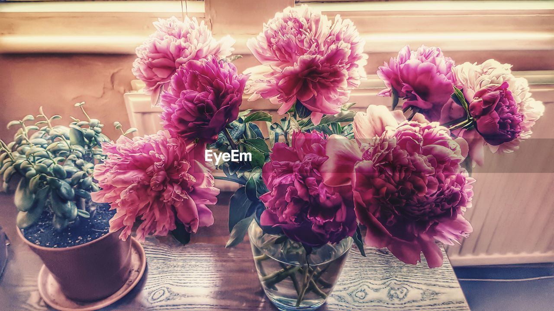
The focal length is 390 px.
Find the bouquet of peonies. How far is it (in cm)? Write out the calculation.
Location: (312, 141)
Endpoints: (102, 148), (528, 135)
Apparent size = √((528 - 102)² + (148 - 135)²) = 426 px
Actual size ≈ 43.1 cm
Depth = focal length × actual size / apparent size = 390 × 43.1 / 426 = 39.5 cm
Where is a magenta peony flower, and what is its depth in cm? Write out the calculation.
Location: (403, 183)
Endpoints: (355, 115), (450, 244)
Apparent size = √((450 - 355)² + (244 - 115)²) = 160 px
Actual size ≈ 14.7 cm
Depth = focal length × actual size / apparent size = 390 × 14.7 / 160 = 35.8 cm
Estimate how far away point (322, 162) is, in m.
0.377
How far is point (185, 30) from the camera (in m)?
0.414
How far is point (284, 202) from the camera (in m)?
0.380
